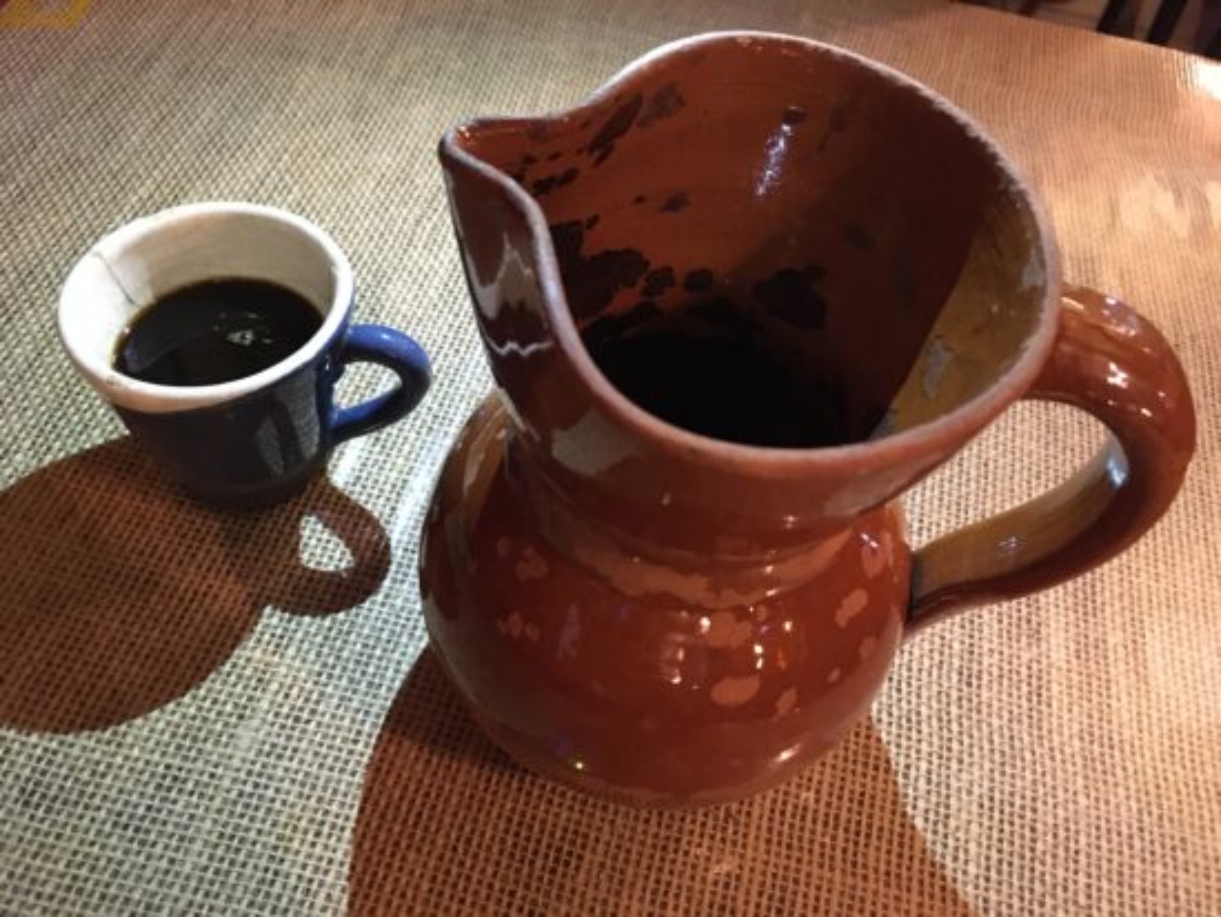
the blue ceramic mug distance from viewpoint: 43.6 centimeters.
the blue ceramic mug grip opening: 7.5 centimeters.
